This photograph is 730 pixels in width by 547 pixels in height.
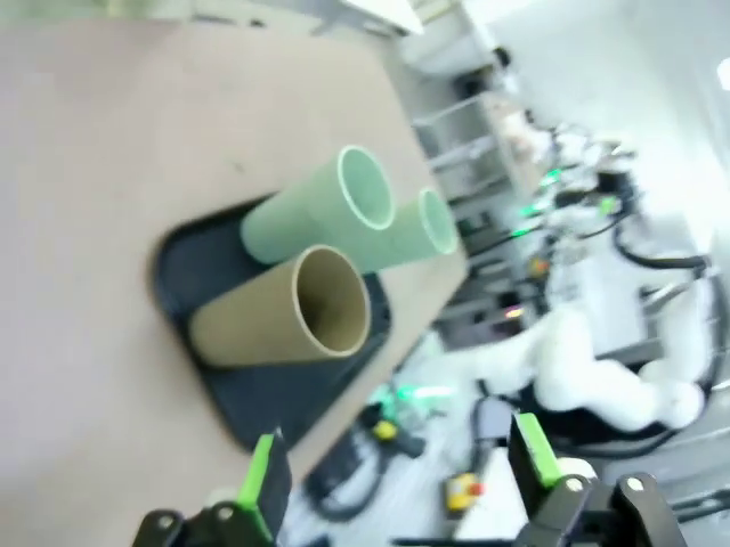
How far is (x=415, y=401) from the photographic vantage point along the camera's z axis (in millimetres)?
916

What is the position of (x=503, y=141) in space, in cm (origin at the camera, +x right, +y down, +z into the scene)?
(69.9, -69.5, 193.1)

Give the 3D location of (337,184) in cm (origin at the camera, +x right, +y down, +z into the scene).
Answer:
(-2.3, -8.6, 36.4)

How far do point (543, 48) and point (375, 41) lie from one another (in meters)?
2.103

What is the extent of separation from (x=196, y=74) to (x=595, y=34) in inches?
186.24

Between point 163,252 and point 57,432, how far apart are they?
0.192m

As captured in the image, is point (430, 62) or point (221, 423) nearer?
point (221, 423)

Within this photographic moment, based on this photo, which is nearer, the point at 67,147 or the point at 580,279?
the point at 67,147

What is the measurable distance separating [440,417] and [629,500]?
92.0 cm

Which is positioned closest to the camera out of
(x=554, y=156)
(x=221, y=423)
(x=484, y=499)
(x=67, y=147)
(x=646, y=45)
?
(x=67, y=147)

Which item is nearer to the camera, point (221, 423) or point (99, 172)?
point (99, 172)

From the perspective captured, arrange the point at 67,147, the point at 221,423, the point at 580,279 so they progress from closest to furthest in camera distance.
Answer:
the point at 67,147, the point at 221,423, the point at 580,279

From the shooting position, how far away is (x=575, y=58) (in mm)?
3689

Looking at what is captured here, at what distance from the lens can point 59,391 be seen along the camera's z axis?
257 mm

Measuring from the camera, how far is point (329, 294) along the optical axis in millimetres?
361

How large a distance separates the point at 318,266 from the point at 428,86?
3981 millimetres

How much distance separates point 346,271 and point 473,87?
15.188ft

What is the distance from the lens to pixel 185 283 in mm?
380

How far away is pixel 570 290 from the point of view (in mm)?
2302

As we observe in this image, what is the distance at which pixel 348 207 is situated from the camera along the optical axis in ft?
1.231

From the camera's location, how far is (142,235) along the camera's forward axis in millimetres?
350

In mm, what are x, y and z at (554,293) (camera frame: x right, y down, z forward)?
(1156, 75, 2349)

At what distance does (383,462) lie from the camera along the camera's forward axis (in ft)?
2.727
